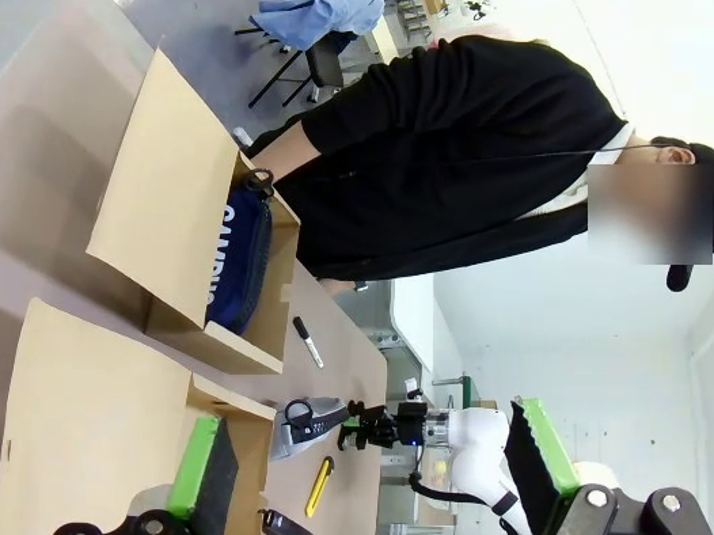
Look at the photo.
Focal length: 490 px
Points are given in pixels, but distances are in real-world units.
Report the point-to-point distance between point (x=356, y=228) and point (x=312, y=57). approximately 1949 mm
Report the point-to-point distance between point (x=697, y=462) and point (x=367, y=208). approximately 3405 mm
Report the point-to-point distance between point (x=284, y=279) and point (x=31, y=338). approximately 445 mm
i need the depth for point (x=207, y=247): approximately 524 mm
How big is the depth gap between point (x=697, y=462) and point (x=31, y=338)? approximately 2450 mm
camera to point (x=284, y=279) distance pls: approximately 724 mm
